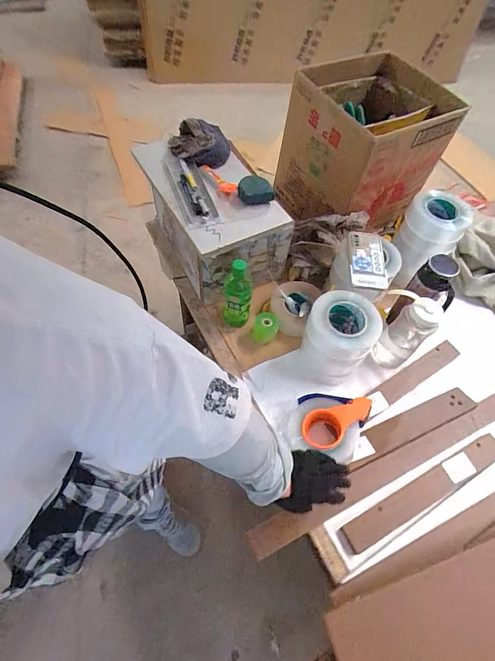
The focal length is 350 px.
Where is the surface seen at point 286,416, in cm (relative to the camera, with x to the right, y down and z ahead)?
(8.5, 18.6, 74.7)

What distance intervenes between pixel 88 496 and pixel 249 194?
655 mm

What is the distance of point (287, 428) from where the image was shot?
731 mm

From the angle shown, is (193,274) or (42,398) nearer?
(42,398)

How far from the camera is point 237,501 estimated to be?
45.88 inches

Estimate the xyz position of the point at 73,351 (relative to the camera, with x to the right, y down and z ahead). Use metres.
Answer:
(-0.093, 0.011, 0.186)

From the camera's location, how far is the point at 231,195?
80.0 cm

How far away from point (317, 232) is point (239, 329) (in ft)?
1.074

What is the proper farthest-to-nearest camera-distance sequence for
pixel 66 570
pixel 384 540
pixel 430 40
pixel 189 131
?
pixel 430 40 > pixel 189 131 > pixel 384 540 > pixel 66 570

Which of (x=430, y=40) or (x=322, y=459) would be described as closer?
(x=322, y=459)

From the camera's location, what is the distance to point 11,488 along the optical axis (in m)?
0.204

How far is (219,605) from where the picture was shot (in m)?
1.047

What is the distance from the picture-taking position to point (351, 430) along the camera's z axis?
71.2 centimetres

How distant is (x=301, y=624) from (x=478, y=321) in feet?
3.286

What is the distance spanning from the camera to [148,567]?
3.552 ft

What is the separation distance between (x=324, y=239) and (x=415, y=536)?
2.242 feet

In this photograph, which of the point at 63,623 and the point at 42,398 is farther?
the point at 63,623

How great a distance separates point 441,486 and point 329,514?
0.779ft

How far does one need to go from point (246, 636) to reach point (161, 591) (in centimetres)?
27.9

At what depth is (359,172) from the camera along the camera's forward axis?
0.864 meters

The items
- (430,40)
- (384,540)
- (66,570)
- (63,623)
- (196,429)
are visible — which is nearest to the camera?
(196,429)

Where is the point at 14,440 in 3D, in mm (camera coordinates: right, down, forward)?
(-123, 58, 182)

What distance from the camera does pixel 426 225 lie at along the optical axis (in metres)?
0.842
